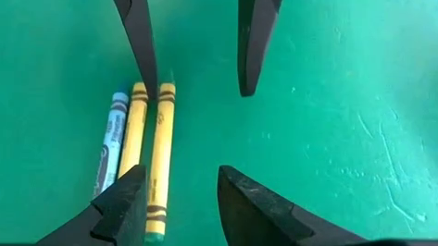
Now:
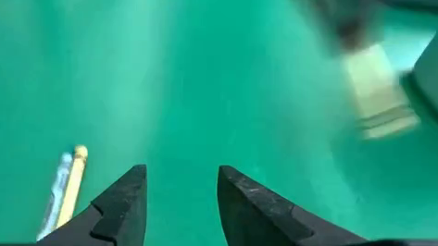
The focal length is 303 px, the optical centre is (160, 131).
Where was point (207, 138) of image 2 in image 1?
[312, 72]
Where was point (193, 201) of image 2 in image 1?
[303, 157]
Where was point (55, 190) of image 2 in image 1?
[108, 140]
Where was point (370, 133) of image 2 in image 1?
out of view
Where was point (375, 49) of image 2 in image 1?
out of view
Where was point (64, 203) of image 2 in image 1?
[122, 157]
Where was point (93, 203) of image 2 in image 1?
on the gripper
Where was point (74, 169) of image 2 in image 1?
[133, 111]
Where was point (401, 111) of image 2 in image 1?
out of view
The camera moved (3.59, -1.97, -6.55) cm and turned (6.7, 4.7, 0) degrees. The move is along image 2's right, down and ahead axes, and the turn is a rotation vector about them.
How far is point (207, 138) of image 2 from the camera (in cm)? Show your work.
In image 1: (312, 72)
Lens distortion: small
Corrected for the turn = (312, 72) rotated by (-6.7, -4.7, 0) degrees = (280, 110)
Disparity in x = 280 - 207 = 73 px
Pixels from centre = 280 - 160 = 120 px
Depth = (focal length * move right - pixels from centre * move ahead) / disparity = (303 * 3.59 - 120 * (-6.55)) / 73 = (1087.77 - (-786)) / 73 = 1873.77 / 73 = 25.7 cm
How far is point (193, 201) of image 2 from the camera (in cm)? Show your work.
In image 1: (303, 157)
Lens distortion: small
Corrected for the turn = (303, 157) rotated by (-6.7, -4.7, 0) degrees = (276, 192)
Disparity in x = 276 - 193 = 83 px
Pixels from centre = 276 - 160 = 116 px
Depth = (focal length * move right - pixels from centre * move ahead) / disparity = (303 * 3.59 - 116 * (-6.55)) / 83 = (1087.77 - (-759.8)) / 83 = 1847.57 / 83 = 22.3 cm
